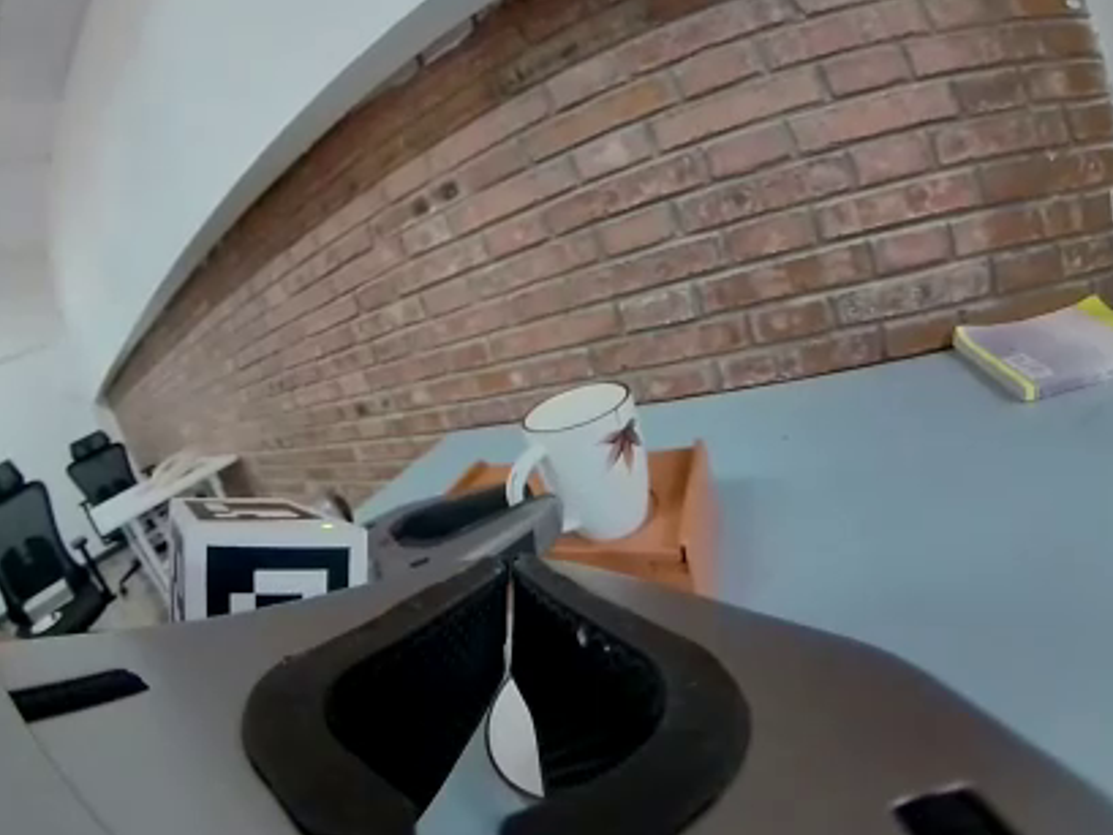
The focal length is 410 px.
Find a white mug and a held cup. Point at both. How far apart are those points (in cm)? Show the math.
White mug: at (591, 461), depth ≈ 24.1 cm
Held cup: at (515, 738), depth ≈ 20.2 cm
Gap across the image ≈ 18.1 cm
Depth gap = 24.1 - 20.2 = 3.9 cm
Distance = √(gap across the image² + depth gap²) = √(18.1² + 3.9²) = 18.5 cm
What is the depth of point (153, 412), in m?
2.102
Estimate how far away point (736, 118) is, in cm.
44.4
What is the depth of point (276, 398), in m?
1.188
